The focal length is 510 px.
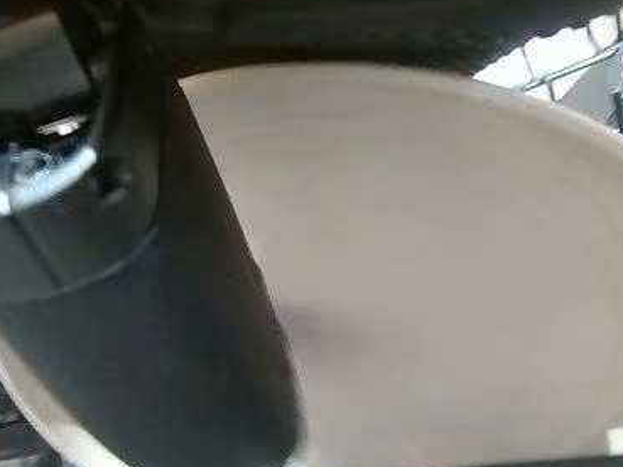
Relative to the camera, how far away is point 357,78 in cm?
7.8

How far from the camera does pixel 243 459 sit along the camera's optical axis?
0.286ft

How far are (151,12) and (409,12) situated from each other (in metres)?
0.028

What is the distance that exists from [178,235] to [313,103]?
0.122 feet

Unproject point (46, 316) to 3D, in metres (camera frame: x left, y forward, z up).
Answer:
(0.032, 0.059, -0.010)

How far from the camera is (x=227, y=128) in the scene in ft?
0.317

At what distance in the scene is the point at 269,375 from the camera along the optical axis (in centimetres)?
8.6

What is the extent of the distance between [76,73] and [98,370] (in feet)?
0.124

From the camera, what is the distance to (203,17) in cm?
5.8

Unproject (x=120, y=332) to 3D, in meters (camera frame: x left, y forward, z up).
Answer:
(0.024, 0.062, -0.013)

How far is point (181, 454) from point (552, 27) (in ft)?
0.260

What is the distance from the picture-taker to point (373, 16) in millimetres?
58

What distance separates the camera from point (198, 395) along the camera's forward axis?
0.243ft

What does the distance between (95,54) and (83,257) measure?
21 millimetres

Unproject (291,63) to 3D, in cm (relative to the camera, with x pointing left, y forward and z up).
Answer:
(0.3, 7.6, 2.4)

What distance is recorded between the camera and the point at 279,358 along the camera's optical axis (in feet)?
0.295

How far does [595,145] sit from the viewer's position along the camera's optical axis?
0.091 meters
